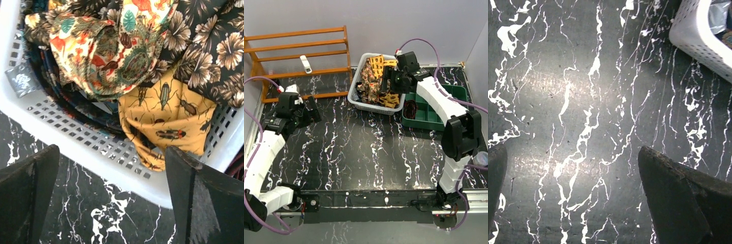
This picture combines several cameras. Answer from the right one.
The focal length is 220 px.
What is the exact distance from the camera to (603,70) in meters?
0.33

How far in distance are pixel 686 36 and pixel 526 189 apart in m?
0.30

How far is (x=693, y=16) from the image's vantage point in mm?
273

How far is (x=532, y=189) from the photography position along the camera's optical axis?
30.0cm

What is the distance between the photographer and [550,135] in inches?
11.95

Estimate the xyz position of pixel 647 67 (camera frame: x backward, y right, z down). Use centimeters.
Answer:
(-36.2, 5.8, -8.6)

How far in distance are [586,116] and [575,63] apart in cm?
7.8

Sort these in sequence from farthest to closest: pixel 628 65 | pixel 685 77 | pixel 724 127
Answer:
pixel 724 127 > pixel 685 77 > pixel 628 65

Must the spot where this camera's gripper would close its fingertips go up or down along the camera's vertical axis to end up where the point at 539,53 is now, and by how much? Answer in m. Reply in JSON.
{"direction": "up", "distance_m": 0.112}

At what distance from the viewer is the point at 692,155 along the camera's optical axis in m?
0.42

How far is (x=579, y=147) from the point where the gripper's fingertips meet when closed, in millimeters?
180

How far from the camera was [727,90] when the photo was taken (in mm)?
442

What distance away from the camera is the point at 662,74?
1.233 feet

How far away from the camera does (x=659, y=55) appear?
369 millimetres

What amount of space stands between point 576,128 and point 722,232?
10.39 inches

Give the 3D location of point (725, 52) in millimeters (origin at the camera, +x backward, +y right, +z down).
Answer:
(-285, 136, -83)

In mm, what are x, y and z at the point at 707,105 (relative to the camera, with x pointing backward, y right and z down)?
(-424, 172, -29)

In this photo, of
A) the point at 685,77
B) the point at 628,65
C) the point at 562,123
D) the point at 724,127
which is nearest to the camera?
the point at 562,123

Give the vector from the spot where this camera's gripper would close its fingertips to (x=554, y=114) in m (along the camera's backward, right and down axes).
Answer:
(-0.157, -0.052, -0.030)

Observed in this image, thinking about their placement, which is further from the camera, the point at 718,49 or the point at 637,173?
the point at 637,173

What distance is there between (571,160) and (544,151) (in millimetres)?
43

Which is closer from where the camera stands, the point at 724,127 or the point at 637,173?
the point at 637,173

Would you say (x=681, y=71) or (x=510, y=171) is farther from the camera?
(x=681, y=71)

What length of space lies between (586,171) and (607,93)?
123mm

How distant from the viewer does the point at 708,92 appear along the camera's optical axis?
0.42 meters

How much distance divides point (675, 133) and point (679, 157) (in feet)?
0.15

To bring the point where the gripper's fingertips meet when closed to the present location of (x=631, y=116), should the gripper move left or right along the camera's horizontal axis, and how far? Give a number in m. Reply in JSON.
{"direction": "right", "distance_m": 0.059}
